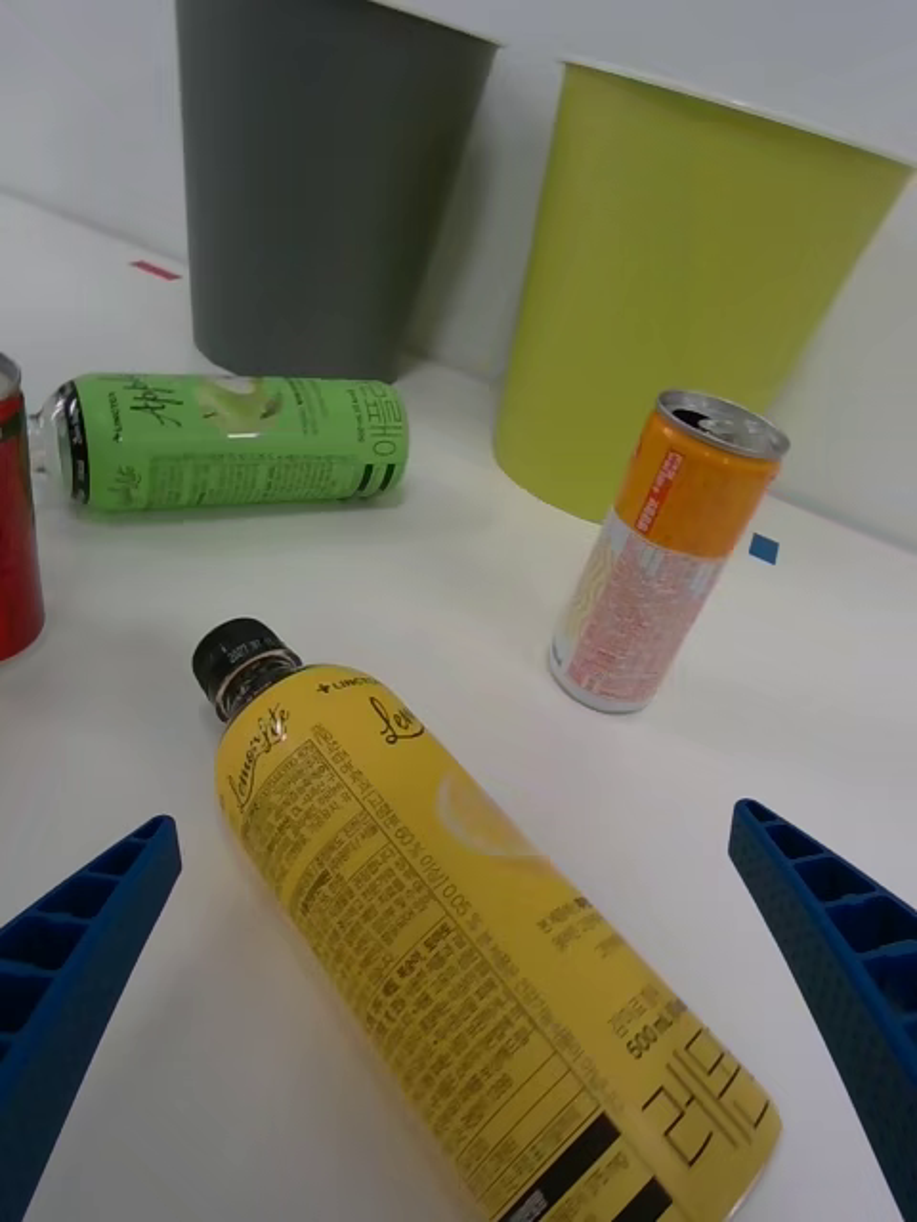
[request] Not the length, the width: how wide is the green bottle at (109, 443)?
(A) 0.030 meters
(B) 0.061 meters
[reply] (B)
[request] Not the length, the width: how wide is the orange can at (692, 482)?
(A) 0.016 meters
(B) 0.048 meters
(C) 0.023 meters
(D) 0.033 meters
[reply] (B)
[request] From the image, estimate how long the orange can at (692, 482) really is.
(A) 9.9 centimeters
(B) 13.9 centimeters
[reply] (B)
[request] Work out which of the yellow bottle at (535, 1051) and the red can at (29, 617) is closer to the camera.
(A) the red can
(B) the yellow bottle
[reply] (B)
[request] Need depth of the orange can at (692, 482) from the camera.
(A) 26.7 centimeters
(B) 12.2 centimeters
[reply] (A)
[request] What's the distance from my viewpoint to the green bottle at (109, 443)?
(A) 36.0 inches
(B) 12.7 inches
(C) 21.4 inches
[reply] (B)
